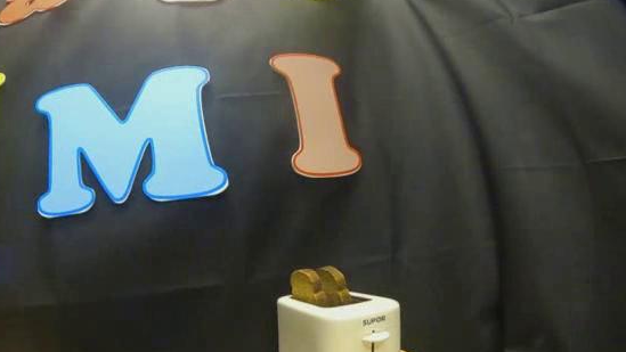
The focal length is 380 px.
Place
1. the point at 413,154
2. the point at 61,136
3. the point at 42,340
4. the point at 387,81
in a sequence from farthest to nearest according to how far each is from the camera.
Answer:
the point at 387,81 → the point at 413,154 → the point at 61,136 → the point at 42,340

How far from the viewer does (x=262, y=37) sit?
78.5cm

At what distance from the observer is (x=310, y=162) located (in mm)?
711

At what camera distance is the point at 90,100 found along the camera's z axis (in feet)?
2.022

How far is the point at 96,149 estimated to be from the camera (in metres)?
0.588

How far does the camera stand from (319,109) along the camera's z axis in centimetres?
75.7

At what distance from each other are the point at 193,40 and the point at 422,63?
20.23 inches

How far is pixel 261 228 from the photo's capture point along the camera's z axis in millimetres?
639

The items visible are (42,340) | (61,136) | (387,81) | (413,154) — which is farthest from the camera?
(387,81)

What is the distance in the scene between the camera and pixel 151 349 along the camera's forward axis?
1.685 ft

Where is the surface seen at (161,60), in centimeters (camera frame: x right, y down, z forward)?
(-28.8, -29.3, 69.1)

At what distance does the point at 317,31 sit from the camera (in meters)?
0.839

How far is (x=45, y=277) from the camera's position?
0.487 m

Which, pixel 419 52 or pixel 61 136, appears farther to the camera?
pixel 419 52

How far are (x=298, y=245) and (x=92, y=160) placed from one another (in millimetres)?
424

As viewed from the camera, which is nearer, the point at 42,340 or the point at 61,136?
the point at 42,340

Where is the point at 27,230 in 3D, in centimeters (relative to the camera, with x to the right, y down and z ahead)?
(-51.3, 9.0, 50.1)

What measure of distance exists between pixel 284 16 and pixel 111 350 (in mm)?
925

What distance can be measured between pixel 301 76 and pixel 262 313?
0.556 meters

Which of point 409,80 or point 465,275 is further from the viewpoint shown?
point 409,80

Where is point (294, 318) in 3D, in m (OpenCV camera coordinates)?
(-0.018, 0.232, 0.491)

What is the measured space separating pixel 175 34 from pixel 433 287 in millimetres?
794

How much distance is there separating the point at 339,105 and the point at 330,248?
13.52 inches
